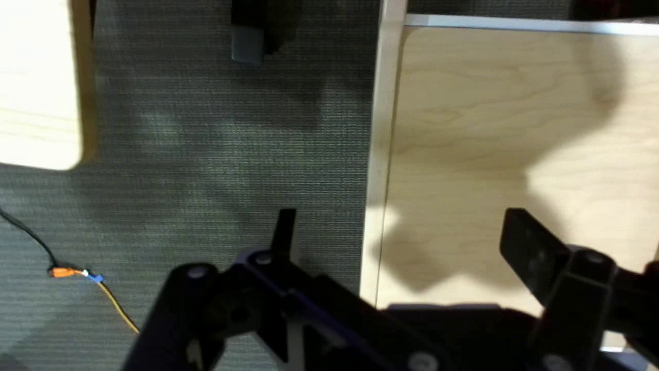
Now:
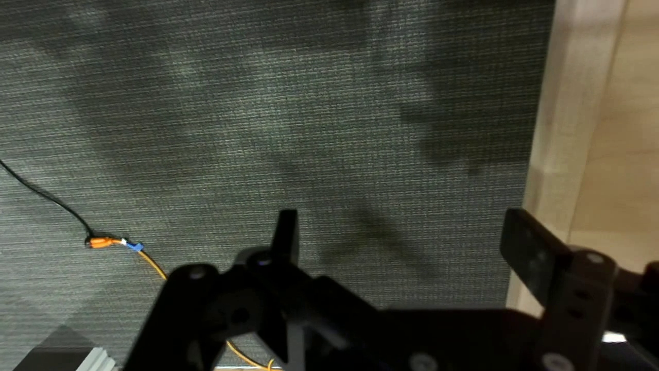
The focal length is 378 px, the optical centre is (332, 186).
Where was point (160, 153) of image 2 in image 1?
[133, 196]
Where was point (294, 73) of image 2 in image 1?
[258, 143]
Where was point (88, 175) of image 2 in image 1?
[62, 210]
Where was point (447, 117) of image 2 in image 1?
hidden
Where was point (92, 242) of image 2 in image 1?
[55, 271]
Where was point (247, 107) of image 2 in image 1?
[216, 165]
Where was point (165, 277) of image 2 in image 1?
[120, 308]
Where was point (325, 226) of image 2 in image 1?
hidden
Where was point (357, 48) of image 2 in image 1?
[309, 129]
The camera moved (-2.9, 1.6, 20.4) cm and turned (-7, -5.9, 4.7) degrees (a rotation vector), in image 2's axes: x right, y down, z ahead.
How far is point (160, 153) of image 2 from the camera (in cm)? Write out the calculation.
In image 1: (133, 196)
Lens distortion: small
With the camera's turn undone = (133, 196) rotated by (7, 5.9, -4.7) degrees = (180, 164)
Shift in x = 180 - 160 = 20 px
Pixels from centre = 180 - 332 = -152 px
Depth = (focal length * move right - pixels from centre * move ahead) / shift = (378 * (-2.9) - (-152) * 20.4) / 20 = (-1096.2 - (-3100.8)) / 20 = 2004.6 / 20 = 100.2 cm
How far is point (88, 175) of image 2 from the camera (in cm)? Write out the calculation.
In image 1: (62, 210)
Lens distortion: small
With the camera's turn undone = (62, 210) rotated by (7, 5.9, -4.7) degrees = (119, 183)
Shift in x = 119 - 88 = 31 px
Pixels from centre = 119 - 332 = -213 px
Depth = (focal length * move right - pixels from centre * move ahead) / shift = (378 * (-2.9) - (-213) * 20.4) / 31 = (-1096.2 - (-4345.2)) / 31 = 3249 / 31 = 104.8 cm
